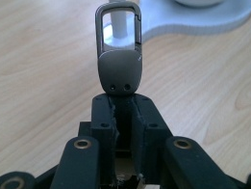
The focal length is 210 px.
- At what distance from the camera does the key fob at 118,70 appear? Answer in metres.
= 0.106
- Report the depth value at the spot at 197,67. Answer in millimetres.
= 269
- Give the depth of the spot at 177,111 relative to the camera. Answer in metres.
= 0.232
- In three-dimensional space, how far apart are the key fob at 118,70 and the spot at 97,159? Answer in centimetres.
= 5.3
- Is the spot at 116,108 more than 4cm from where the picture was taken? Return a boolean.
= True
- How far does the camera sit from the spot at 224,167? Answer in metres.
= 0.197
